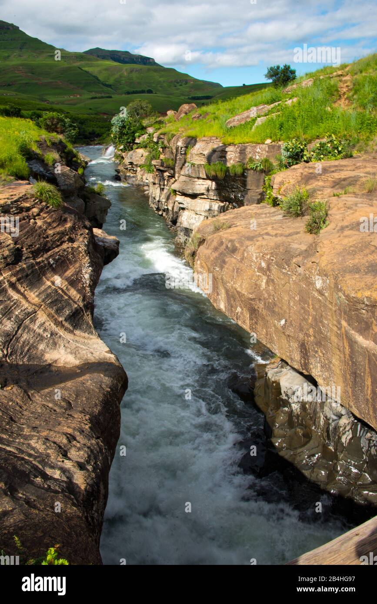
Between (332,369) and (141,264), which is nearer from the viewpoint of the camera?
(332,369)

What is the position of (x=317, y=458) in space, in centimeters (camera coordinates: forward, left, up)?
(942, -312, -379)

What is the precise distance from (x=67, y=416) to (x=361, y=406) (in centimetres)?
518

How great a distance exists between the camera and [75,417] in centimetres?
677

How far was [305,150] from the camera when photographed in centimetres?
1691

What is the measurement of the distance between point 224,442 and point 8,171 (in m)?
11.6

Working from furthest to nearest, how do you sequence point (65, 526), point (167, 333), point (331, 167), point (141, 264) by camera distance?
1. point (141, 264)
2. point (167, 333)
3. point (331, 167)
4. point (65, 526)

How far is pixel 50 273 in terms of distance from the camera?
32.6 feet

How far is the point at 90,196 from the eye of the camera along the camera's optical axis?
23375 millimetres

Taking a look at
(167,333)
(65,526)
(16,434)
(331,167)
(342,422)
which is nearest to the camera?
(65,526)

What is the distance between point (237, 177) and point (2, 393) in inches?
692

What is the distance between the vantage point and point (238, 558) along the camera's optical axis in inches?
325

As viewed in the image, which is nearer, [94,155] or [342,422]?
[342,422]

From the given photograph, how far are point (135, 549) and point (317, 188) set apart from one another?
31.1 ft

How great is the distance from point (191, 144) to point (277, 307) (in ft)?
67.8

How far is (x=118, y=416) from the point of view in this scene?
7.75 meters

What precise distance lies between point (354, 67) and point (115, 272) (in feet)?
56.3

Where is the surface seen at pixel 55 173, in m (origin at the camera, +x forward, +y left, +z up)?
(17.70, 6.05, 5.84)

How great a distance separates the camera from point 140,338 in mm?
15727

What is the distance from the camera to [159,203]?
1283 inches

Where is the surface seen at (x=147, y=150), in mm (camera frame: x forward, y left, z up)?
(39594, 4199, 15402)

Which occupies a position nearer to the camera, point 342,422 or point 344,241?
point 344,241

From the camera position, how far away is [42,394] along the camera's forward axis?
727 centimetres
